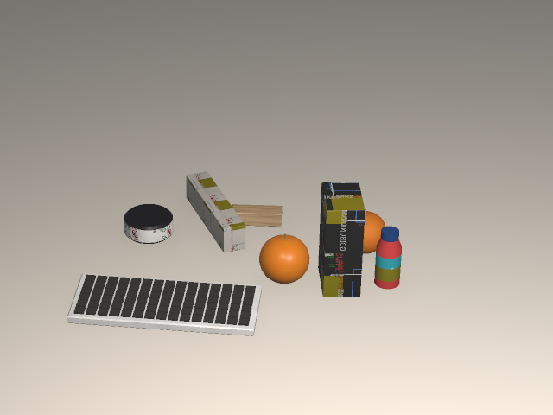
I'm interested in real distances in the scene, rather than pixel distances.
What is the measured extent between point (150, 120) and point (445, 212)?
25.12 inches

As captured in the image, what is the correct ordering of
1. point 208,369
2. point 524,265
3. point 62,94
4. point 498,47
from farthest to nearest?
point 498,47 → point 62,94 → point 524,265 → point 208,369

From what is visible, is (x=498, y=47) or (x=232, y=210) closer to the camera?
(x=232, y=210)

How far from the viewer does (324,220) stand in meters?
2.831

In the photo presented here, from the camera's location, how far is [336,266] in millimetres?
2846

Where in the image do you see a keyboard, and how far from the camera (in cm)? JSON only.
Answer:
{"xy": [166, 304], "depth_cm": 281.8}

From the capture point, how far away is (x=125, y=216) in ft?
9.904

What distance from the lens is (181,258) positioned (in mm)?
2971

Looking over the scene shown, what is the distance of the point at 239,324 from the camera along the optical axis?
2.777 m

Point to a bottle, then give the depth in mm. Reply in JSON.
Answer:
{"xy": [388, 258], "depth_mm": 2872}

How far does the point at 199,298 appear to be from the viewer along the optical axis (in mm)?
2835

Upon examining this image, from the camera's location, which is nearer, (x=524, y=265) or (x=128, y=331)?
(x=128, y=331)

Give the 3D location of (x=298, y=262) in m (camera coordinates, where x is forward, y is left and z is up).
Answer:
(2.869, -0.036, -0.090)

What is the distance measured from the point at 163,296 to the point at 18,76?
35.02 inches

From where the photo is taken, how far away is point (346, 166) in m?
3.258

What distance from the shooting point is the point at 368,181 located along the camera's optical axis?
3212 mm

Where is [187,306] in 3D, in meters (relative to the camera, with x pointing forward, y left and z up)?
(2.815, 0.143, -0.160)

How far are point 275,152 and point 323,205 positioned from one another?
0.474 metres

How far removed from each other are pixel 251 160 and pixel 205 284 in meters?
0.459
